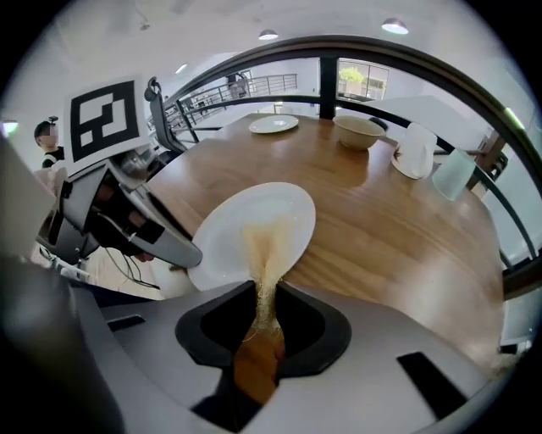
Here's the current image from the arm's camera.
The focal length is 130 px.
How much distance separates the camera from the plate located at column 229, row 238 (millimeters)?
161 mm
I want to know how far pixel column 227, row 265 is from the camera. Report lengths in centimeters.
14.3 cm
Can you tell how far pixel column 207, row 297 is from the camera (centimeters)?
7.0 cm
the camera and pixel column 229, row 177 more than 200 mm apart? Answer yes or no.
Yes
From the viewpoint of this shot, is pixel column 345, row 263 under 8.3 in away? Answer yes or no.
Yes
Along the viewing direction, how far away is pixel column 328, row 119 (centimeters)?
34.6 cm
